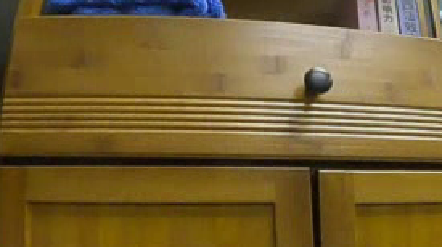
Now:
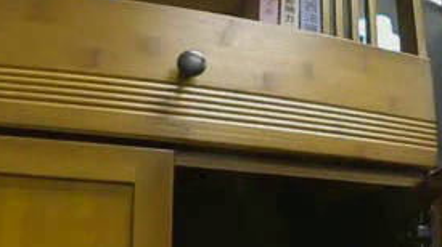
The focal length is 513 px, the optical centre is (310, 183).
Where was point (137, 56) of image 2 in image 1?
[261, 77]
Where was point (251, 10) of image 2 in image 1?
[350, 14]
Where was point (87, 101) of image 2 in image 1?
[218, 126]
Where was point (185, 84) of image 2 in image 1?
[312, 101]
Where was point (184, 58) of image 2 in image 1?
[309, 76]
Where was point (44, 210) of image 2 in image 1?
[188, 236]
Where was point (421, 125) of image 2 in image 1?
out of view
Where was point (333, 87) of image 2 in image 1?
out of view
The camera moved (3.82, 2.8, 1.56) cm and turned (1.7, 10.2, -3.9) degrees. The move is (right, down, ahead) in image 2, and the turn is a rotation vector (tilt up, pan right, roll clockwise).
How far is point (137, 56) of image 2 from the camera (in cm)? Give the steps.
Match in image 1: (261, 77)
Lens distortion: too large to triangulate
Depth ≈ 44.1 cm
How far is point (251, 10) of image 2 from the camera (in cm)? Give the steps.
Match in image 1: (350, 14)
Lens distortion: too large to triangulate
Depth ≈ 86.4 cm
